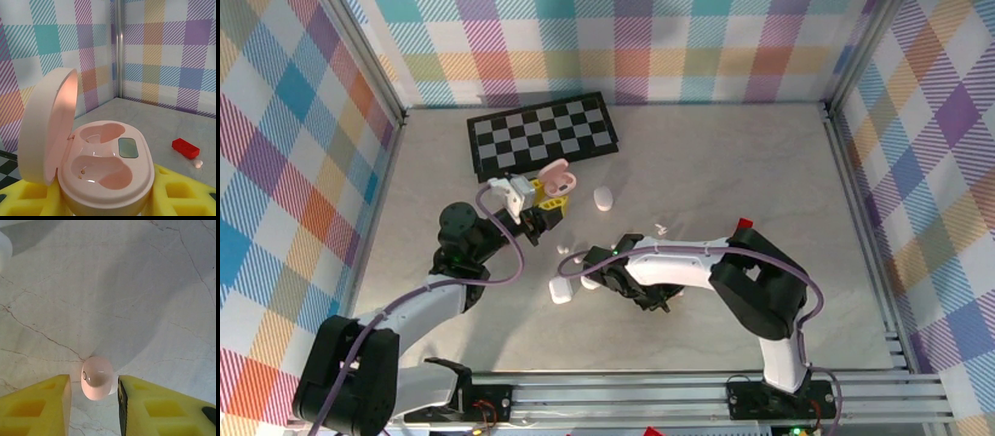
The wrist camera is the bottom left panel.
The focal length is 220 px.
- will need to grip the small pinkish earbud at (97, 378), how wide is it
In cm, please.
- Probably around 1.7 cm.
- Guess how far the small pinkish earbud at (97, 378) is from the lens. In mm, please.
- The small pinkish earbud at (97, 378) sits about 98 mm away.
